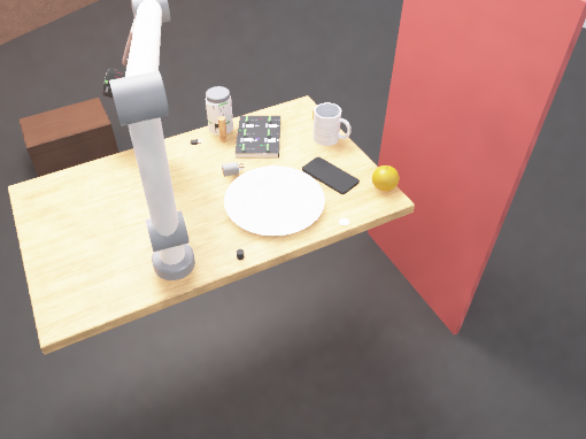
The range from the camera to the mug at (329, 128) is 150 cm.
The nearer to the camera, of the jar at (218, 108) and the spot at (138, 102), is the spot at (138, 102).
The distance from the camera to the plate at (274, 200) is 138 cm.
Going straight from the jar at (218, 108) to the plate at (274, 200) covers 32 cm.
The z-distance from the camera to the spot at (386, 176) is 137 cm.
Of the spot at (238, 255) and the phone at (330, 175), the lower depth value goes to the spot at (238, 255).
